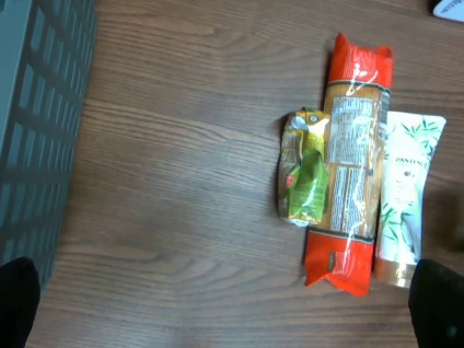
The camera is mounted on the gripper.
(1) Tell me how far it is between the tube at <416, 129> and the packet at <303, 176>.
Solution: Looks like 170 millimetres.
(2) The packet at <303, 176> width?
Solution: My estimate is 54 millimetres.
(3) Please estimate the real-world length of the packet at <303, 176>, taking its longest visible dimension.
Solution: Approximately 128 millimetres.
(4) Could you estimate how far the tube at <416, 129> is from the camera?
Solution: The camera is 441 millimetres from the tube at <416, 129>.
